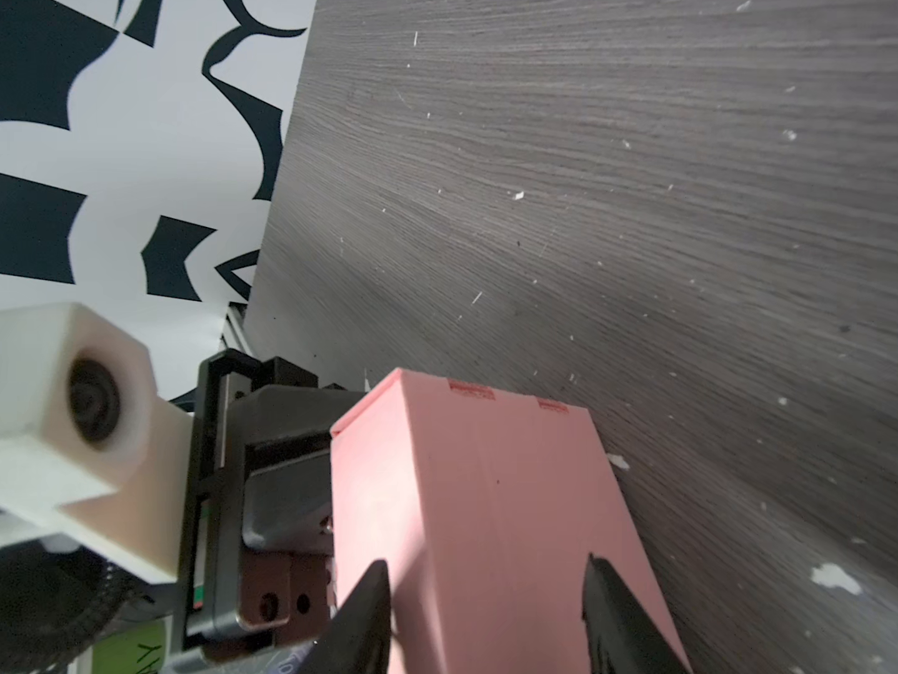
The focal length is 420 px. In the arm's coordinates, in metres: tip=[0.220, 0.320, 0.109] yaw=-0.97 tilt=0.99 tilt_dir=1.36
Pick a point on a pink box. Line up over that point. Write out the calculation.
Pink box: at (477, 494)
Spot straight below the gripper: (484, 580)
Gap right in the image ~ -0.013 m
Gap up in the image ~ 0.015 m
Image right, in the arm's axes = (cos(yaw), sin(yaw)) = (cos(-0.97), sin(-0.97)) = (0.565, -0.825)
Image up, in the arm's axes = (-sin(yaw), cos(yaw)) = (0.825, 0.565)
Move = gap right * image right + gap up * image up = -0.013 * (0.565, -0.825) + 0.015 * (0.825, 0.565) = (0.005, 0.019) m
Target = tip + move = (0.220, 0.320) + (0.005, 0.019) = (0.225, 0.339) m
Length of the move = sqrt(0.005**2 + 0.019**2) = 0.01965 m
Lined up before moving (within 0.02 m)? 0.01965 < 0.02, so yes
